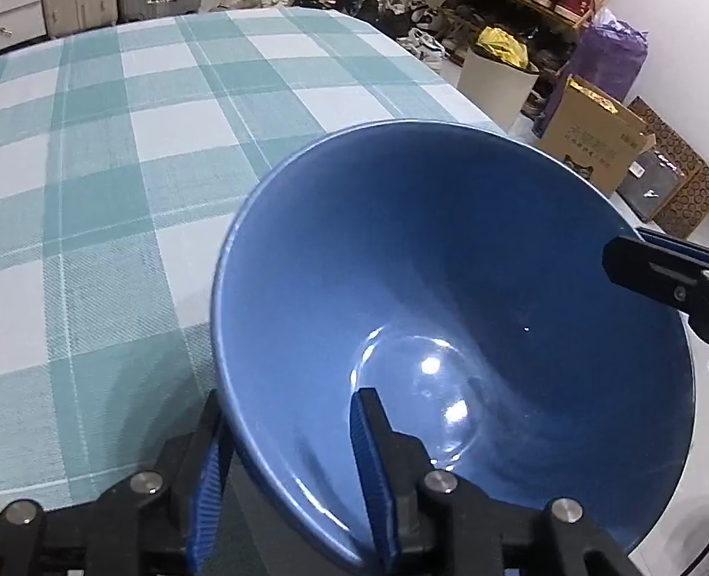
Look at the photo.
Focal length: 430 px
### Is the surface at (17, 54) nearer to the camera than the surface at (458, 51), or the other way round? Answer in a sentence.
I'd say the surface at (17, 54).

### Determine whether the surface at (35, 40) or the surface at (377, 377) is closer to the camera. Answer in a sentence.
The surface at (377, 377) is in front.

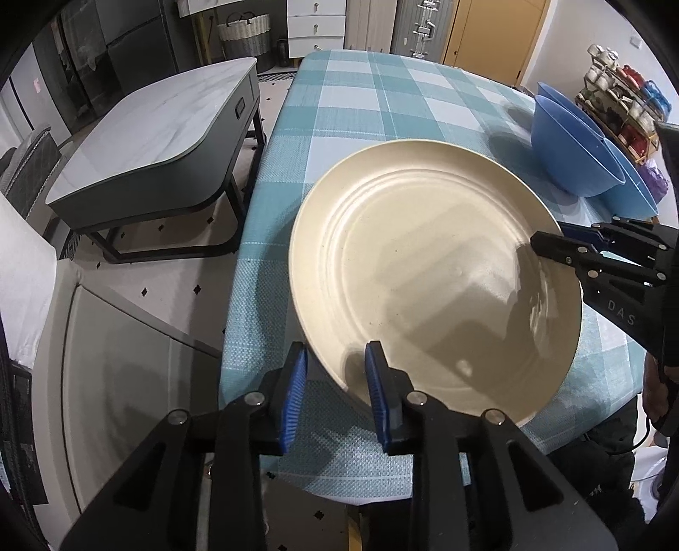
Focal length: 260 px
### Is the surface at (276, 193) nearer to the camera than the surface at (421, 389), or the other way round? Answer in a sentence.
I'd say the surface at (421, 389).

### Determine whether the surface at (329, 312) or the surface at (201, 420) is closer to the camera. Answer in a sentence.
The surface at (201, 420) is in front.

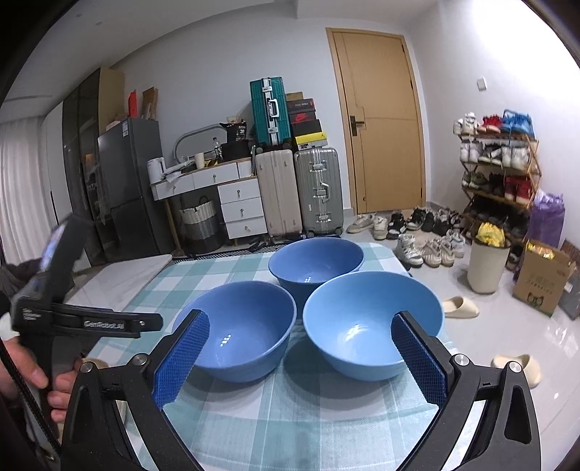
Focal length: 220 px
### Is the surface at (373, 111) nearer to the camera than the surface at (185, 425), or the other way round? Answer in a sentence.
I'd say the surface at (185, 425).

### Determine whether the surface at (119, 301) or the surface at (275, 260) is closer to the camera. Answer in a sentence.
The surface at (275, 260) is in front.

